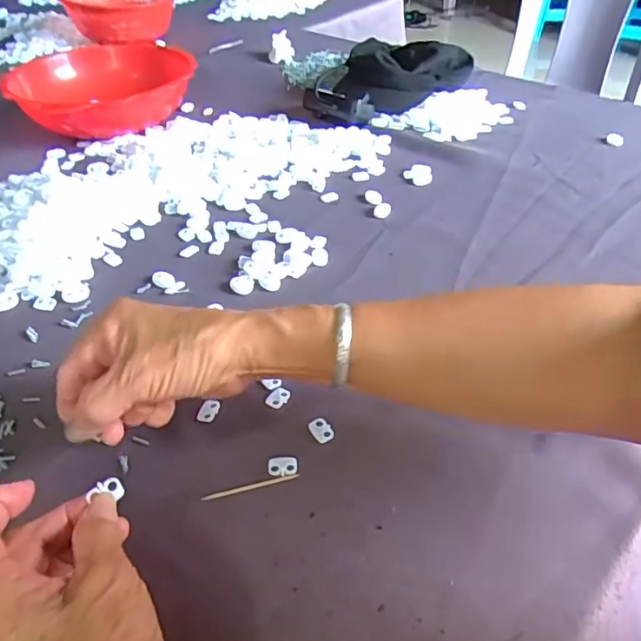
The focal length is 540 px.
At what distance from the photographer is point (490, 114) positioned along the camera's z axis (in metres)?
0.769

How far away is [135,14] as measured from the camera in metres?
1.112

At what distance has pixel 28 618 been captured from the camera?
222 millimetres

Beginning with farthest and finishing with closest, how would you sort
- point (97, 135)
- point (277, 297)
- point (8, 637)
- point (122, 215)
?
1. point (97, 135)
2. point (122, 215)
3. point (277, 297)
4. point (8, 637)

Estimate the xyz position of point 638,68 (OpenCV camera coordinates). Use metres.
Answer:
(0.829, -0.657, 1.415)

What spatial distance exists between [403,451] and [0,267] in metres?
0.405

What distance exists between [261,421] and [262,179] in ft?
1.126

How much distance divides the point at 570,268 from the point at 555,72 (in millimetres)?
1253

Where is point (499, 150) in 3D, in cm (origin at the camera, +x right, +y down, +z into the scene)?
(22.6, -21.4, 68.5)

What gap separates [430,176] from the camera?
63.1 centimetres

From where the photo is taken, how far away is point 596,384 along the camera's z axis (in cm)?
27.9

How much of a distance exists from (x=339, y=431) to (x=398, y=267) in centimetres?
20.2

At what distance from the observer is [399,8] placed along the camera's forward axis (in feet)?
4.271

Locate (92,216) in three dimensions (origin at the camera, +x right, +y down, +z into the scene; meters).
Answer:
(-0.235, -0.107, 0.559)

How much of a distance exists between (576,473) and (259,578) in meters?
0.206

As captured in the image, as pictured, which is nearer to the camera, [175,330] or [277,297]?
[175,330]

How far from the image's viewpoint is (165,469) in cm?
35.3

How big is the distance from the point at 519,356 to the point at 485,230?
292 millimetres

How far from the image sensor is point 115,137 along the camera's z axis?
0.697 m

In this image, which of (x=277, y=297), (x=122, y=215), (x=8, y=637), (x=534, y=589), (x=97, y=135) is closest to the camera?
(x=8, y=637)

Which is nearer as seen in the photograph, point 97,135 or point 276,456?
point 276,456

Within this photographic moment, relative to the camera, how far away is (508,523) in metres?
0.320

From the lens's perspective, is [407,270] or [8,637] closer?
[8,637]
